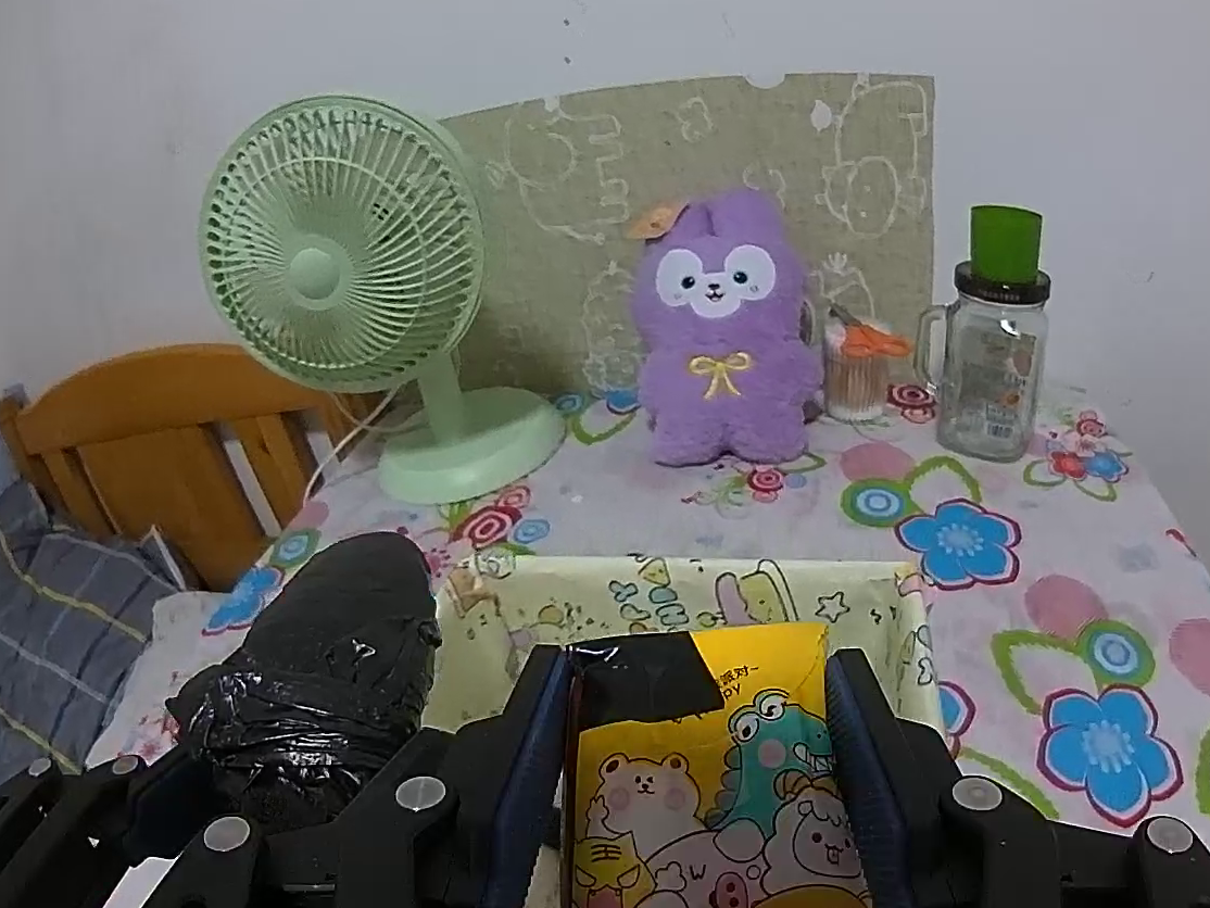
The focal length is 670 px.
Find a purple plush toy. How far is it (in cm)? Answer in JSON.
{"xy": [730, 373], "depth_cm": 47.7}
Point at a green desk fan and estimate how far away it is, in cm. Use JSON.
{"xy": [343, 250], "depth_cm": 35.0}
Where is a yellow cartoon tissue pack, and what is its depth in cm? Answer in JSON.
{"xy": [717, 902], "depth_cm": 8.2}
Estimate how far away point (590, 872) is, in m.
0.088
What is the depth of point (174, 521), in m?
0.788
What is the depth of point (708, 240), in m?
0.496
